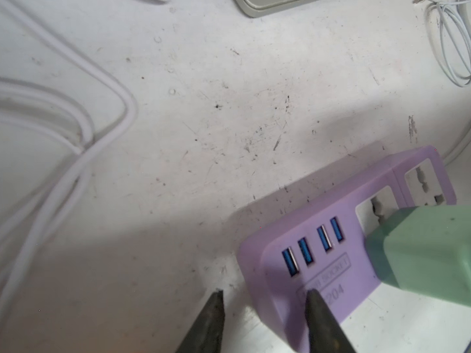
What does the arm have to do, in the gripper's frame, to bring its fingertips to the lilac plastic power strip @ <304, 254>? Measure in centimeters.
2.0 cm to the right / 0.9 cm up / 1.6 cm forward.

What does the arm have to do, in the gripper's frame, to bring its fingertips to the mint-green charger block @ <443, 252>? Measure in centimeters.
7.1 cm to the right / 2.4 cm up / 0.2 cm forward.

